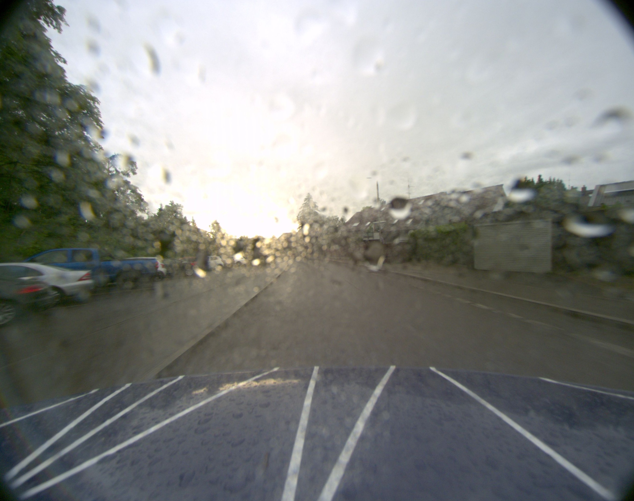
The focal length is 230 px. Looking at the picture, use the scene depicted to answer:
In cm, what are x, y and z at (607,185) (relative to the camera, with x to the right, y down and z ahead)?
(2648, -594, 2058)

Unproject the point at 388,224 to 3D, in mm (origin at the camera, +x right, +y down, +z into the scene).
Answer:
(9874, -3495, 31032)

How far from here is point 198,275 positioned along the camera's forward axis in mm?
19464

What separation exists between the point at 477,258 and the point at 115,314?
14.7 metres

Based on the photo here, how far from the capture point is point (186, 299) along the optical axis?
8485mm

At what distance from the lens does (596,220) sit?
798cm

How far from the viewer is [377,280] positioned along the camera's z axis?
1165cm

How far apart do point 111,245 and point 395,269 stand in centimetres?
2582

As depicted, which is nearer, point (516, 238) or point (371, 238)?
point (516, 238)

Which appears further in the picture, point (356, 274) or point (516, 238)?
point (356, 274)

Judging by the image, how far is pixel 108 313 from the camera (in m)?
6.69

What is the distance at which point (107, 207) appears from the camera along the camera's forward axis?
1105 inches

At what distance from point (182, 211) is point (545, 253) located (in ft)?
144

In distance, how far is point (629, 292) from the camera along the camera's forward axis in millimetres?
5944

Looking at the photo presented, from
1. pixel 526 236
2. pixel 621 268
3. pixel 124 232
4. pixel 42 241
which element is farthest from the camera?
pixel 124 232

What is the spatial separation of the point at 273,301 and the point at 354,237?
2735 cm

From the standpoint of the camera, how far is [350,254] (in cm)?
3307

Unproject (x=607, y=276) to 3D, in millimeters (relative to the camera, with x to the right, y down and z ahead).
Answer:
(9922, 915, 7678)

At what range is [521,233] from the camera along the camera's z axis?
385 inches

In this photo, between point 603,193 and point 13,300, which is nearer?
point 13,300

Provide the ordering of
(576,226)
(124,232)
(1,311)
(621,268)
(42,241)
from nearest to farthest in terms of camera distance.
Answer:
(1,311)
(621,268)
(576,226)
(42,241)
(124,232)

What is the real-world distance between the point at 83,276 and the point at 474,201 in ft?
101

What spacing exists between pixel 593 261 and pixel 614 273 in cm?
68
